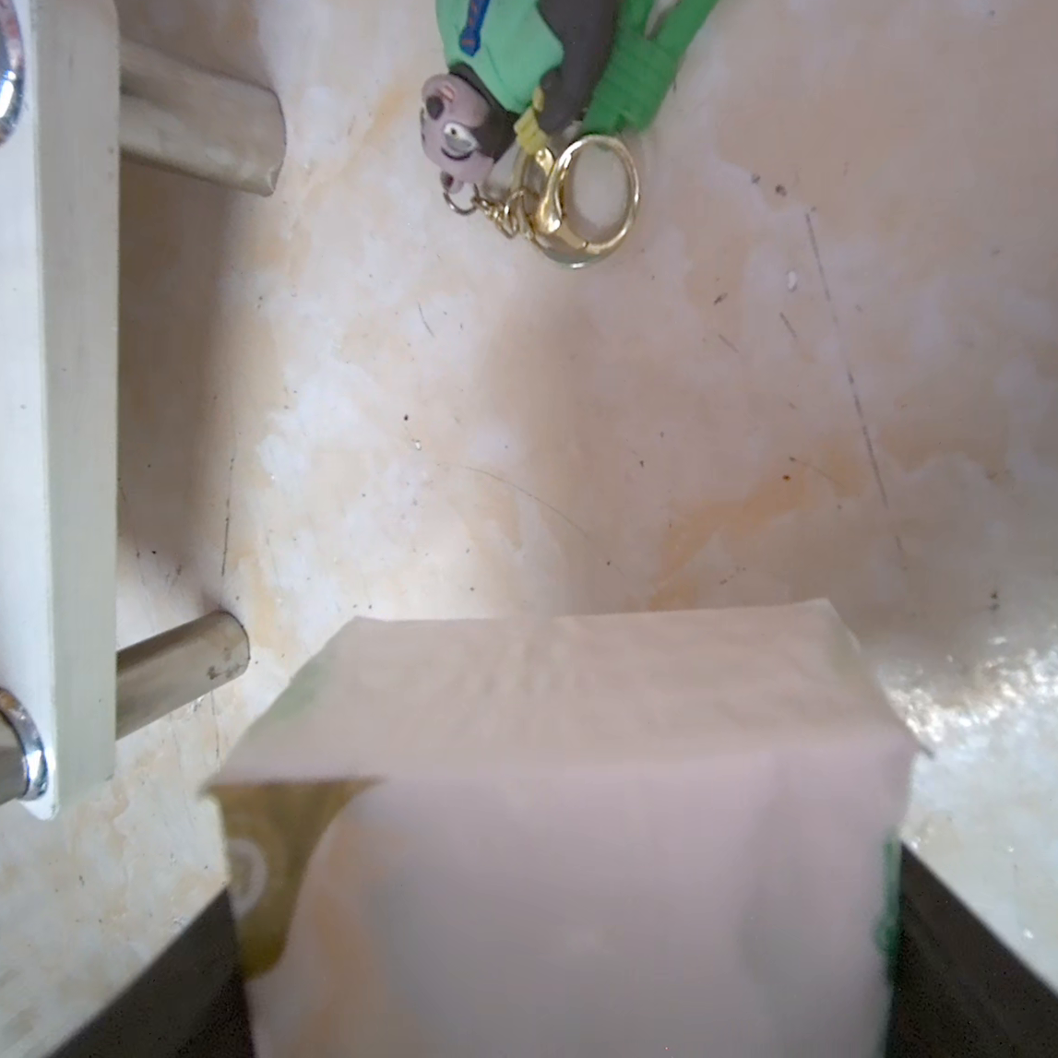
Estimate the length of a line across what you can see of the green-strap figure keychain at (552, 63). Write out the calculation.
True span ≈ 5.2 cm
Endpoints: (437, 14), (659, 109)
Apparent span = sqrt((659 - 437)^2 + (109 - 14)^2) = 241 px
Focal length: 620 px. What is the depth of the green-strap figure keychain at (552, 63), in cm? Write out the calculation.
Depth = focal length * true span / apparent span = 620 * 5.2 / 241 = 13.4 cm
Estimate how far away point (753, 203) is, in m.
0.13
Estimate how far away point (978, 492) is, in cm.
12.3
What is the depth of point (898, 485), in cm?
12.8
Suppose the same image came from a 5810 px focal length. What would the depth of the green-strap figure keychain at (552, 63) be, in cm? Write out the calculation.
Depth = focal length * true span / apparent span = 5810 * 5.2 / 241 = 125.4 cm
